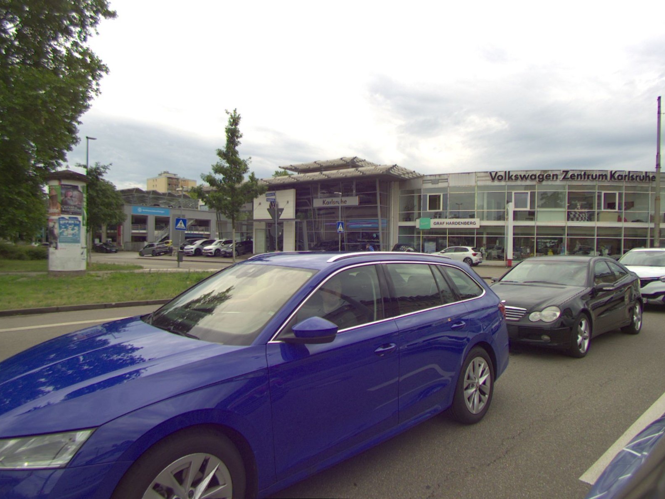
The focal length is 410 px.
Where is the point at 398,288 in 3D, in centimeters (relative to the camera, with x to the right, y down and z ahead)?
(64, 36, 407)

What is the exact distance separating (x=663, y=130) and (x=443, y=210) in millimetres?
16376

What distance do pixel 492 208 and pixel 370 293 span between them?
32.1m

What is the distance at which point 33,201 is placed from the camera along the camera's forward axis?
22.4 metres

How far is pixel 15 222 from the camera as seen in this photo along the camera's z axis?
812 inches

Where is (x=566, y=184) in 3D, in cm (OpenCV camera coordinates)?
(1829, -495, 3362)

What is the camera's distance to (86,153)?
27734 mm

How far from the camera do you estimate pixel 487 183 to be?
1335 inches

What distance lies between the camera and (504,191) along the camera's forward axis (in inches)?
1432

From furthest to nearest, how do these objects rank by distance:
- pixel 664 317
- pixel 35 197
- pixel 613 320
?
pixel 35 197
pixel 664 317
pixel 613 320

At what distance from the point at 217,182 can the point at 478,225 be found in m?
23.9

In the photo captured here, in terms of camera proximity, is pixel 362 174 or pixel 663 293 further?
pixel 362 174

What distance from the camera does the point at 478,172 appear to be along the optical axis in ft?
112

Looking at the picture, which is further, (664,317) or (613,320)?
(664,317)

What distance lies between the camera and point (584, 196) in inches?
1324

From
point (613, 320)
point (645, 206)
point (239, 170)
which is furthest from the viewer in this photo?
point (645, 206)

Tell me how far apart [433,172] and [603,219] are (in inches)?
513

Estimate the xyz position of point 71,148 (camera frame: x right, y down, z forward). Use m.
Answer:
(-16.76, -6.24, 25.34)

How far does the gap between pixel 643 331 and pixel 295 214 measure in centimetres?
3287

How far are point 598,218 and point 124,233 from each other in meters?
61.7

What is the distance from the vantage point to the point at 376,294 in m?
4.28

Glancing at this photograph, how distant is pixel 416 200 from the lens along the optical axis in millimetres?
37186
